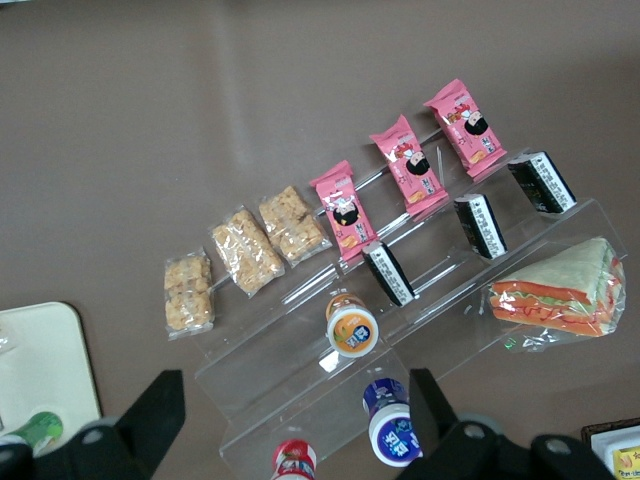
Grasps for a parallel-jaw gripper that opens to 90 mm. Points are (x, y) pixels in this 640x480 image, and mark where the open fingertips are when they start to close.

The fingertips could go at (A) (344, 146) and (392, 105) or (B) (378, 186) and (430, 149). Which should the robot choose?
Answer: B

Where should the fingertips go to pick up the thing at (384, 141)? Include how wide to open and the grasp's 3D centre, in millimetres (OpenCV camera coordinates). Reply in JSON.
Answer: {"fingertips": [[382, 191], [430, 151]], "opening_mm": 87, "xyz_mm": [114, -96, 538]}

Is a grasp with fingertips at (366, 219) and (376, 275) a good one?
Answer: No

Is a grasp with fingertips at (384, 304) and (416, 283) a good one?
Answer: Yes

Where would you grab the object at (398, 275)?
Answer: [[368, 283], [404, 261]]

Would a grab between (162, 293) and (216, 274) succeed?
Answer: Yes

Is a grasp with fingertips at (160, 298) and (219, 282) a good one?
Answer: Yes

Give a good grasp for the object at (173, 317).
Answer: [[161, 300], [218, 288]]

